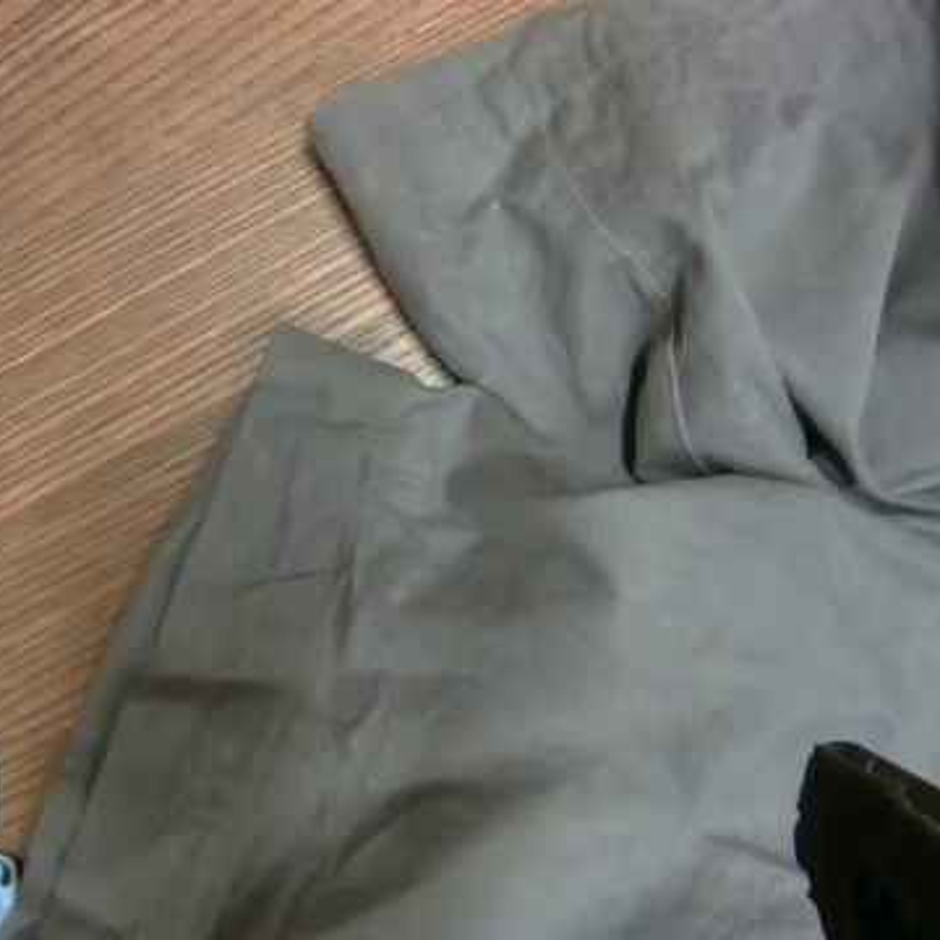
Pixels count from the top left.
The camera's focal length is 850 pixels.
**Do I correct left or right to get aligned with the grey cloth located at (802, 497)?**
Right

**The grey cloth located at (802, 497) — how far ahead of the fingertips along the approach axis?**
18.1 centimetres

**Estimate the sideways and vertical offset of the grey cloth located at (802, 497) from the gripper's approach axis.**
Right: 13.5 centimetres, down: 6.0 centimetres

